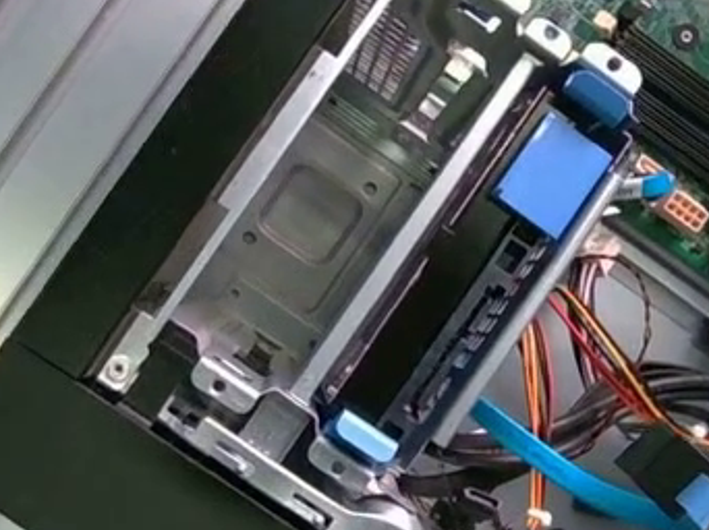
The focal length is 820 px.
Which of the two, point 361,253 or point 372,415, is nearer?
point 372,415

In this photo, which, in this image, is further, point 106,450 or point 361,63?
point 361,63

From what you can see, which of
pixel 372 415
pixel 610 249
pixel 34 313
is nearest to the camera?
pixel 34 313

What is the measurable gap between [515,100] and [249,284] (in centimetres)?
17.5

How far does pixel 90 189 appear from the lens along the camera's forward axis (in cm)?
36.0

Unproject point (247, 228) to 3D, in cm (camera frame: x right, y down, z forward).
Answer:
(-4.7, -1.6, 35.8)

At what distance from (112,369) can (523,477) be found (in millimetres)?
168

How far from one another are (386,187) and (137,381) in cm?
19.4

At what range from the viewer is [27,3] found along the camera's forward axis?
360mm

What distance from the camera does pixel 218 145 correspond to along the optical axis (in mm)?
189

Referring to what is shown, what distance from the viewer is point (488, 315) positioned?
0.712 feet

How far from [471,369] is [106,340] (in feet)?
0.31

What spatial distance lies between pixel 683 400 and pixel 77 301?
0.787 ft

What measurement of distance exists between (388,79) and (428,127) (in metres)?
0.04

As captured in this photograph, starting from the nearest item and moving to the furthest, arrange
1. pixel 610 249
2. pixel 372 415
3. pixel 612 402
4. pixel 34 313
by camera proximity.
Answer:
pixel 34 313, pixel 372 415, pixel 612 402, pixel 610 249

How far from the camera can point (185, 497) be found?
0.612 ft

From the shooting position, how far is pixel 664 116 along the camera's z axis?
1.158 feet

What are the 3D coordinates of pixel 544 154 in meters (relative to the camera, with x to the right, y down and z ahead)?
(0.048, -0.028, 0.210)

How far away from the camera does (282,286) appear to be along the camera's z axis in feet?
1.18

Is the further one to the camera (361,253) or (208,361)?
(361,253)

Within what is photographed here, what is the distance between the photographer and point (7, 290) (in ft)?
1.17

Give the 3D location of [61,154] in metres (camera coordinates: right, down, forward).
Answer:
(-0.129, -0.049, 0.359)

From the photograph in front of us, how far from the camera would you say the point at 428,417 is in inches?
8.61
